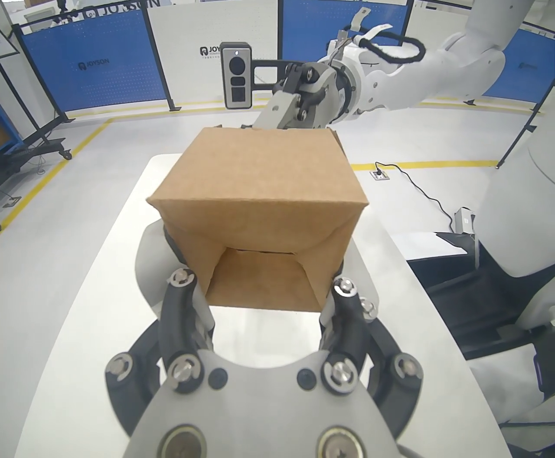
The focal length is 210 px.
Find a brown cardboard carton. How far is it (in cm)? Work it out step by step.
Pixel: (261, 212)
Edge pixels: (162, 218), (357, 220)
Apparent span = √((357 − 162)² + (220 − 218)²) = 195 px
True span ≈ 7.4 cm
Distance from the camera = focal length × true span ÷ apparent span = 210 × 7.4 ÷ 195 = 8.0 cm
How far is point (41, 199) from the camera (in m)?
1.546
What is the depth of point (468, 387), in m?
0.253
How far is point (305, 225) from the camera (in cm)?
7.8
